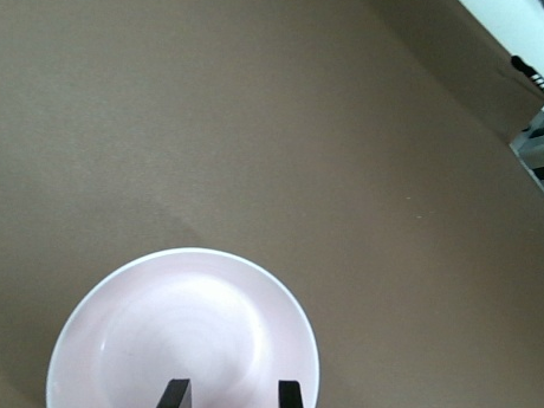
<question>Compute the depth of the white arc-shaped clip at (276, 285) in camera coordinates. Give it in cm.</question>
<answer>This photo doesn't show any white arc-shaped clip.</answer>
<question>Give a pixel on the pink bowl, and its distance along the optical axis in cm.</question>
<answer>(176, 316), 21.2 cm</answer>
